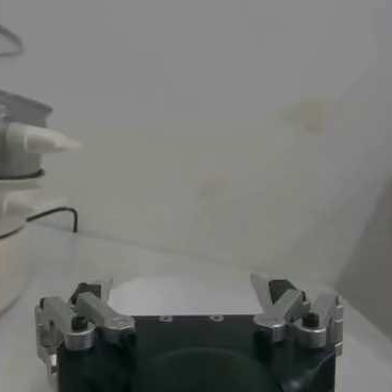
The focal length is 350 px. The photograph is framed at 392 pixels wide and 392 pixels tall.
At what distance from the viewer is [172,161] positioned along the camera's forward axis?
2.252 ft

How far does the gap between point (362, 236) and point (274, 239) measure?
176mm

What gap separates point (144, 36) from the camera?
0.647m

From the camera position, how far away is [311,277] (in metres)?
0.735

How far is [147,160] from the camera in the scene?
0.683 metres

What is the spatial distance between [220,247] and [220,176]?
0.143 meters

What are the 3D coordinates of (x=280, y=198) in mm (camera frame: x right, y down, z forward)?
(164, 5, 709)

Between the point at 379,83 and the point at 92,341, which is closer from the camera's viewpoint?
the point at 92,341

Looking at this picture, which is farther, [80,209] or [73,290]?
[80,209]

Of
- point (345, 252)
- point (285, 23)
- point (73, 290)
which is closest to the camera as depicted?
point (73, 290)

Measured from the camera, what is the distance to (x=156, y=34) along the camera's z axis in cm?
64.8

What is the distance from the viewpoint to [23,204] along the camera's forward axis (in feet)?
0.978

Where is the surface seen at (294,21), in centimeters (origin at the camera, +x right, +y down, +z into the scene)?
(17.9, -31.9, 66.4)

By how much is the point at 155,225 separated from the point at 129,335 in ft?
1.828

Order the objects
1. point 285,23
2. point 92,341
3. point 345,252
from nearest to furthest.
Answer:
point 92,341
point 285,23
point 345,252

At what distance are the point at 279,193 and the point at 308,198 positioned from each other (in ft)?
0.190

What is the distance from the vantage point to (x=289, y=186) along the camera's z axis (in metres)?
0.706

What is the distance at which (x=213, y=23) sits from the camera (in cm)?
65.4

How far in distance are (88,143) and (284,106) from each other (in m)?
0.381

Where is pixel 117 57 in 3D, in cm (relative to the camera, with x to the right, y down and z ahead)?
(-14.7, -25.9, 64.9)

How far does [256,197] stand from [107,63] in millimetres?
381

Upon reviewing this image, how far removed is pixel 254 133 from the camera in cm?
68.8

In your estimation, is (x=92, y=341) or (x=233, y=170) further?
(x=233, y=170)
